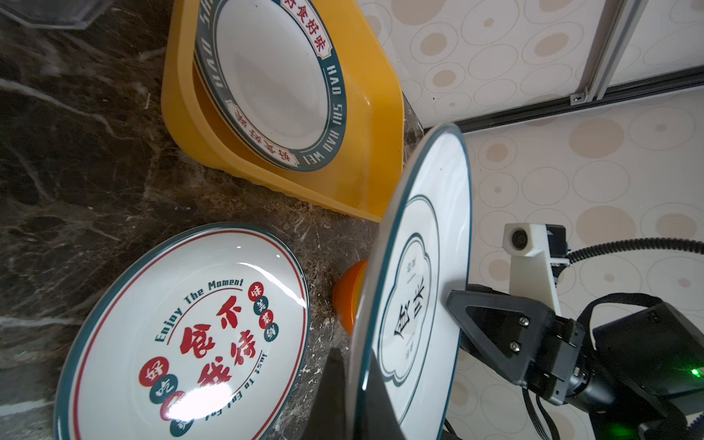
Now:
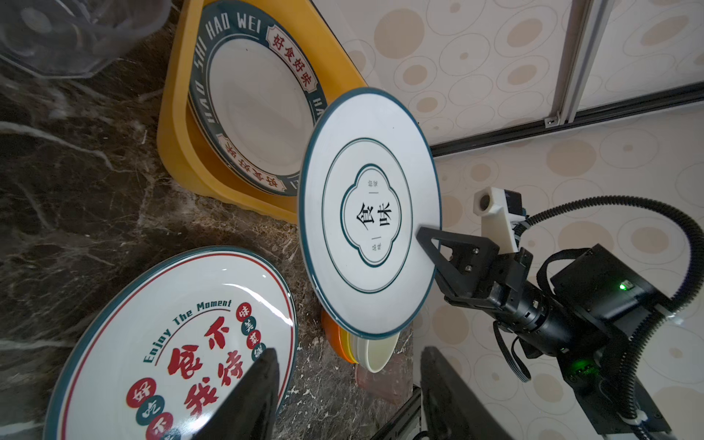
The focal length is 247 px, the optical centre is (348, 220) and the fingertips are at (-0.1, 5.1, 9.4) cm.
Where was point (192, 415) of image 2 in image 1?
[205, 393]
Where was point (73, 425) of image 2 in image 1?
[85, 405]
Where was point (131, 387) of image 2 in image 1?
[143, 366]
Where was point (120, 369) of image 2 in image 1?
[131, 348]
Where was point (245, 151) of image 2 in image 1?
[256, 120]
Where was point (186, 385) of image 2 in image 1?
[199, 364]
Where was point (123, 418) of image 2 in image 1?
[136, 396]
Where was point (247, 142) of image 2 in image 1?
[257, 110]
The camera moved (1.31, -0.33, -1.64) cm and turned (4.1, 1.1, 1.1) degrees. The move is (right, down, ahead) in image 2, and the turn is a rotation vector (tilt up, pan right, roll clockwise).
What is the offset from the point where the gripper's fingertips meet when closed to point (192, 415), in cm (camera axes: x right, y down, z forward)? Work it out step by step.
Match in image 1: (205, 393)
Lens distortion: small, but non-square pixels can throw off triangulation
Estimated depth ≈ 21.1 cm
Right of the camera ≈ -13.4 cm
Down from the camera ≈ 15.6 cm
From the fingertips = (right, down, depth) - fingertips = (-13.4, 15.6, 21.1) - (-0.1, 5.1, 9.4) = (-13.3, 10.5, 11.7) cm
Between the fingers? no
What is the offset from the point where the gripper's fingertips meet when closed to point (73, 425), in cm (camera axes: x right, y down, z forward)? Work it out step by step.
Match in image 1: (85, 405)
Lens distortion: small
Corrected for the turn = (85, 405) rotated by (-4.1, -1.1, -1.1) degrees = (62, 444)
Disparity in y = 444 - 425 = 19 px
Pixels from centre = 444 - 220 = 224 px
Depth = (focal length · move down - pixels from centre · move ahead) / disparity = (247 · (-0.33) - 224 · (-1.64)) / 19 = (-81.51 - (-367.36)) / 19 = 285.85 / 19 = 15.0 cm
Right of the camera ≈ -16.8 cm
Down from the camera ≈ 11.7 cm
From the fingertips = (right, down, depth) - fingertips = (-16.8, 11.7, 15.0) - (-0.1, 5.1, 9.4) = (-16.7, 6.6, 5.6) cm
Between the fingers? no
